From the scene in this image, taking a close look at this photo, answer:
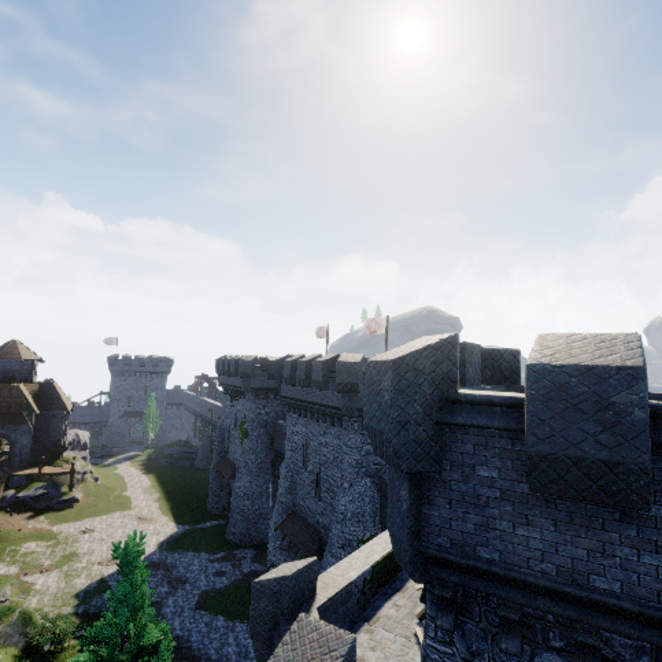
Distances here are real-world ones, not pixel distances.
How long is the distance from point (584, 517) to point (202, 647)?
91.0ft

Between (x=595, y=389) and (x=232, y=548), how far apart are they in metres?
40.7

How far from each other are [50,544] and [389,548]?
36291 millimetres

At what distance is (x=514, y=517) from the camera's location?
6606mm

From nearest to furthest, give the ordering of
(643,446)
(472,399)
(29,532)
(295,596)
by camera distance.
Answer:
1. (643,446)
2. (472,399)
3. (295,596)
4. (29,532)

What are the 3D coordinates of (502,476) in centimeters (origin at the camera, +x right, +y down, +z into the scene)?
(257, 221, 674)

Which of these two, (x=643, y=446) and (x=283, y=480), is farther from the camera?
(x=283, y=480)

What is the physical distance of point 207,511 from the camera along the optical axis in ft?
159

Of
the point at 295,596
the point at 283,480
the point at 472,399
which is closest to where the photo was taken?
the point at 472,399

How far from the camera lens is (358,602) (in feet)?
43.8

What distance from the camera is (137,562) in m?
12.6

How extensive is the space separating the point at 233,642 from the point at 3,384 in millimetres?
37871

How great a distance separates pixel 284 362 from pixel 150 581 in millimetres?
19254

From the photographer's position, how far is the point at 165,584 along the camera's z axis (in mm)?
32529

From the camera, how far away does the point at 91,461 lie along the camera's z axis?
68272 millimetres

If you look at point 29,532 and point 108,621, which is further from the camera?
point 29,532

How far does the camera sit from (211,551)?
127 ft

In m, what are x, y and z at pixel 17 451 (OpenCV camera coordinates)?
(-34.09, 13.20, 46.68)

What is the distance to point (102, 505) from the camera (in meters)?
48.2

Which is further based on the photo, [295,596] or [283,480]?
[283,480]

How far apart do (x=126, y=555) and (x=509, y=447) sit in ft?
37.5

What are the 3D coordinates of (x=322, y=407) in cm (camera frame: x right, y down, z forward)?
(-57, 492, 2774)

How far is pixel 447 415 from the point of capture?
23.6ft
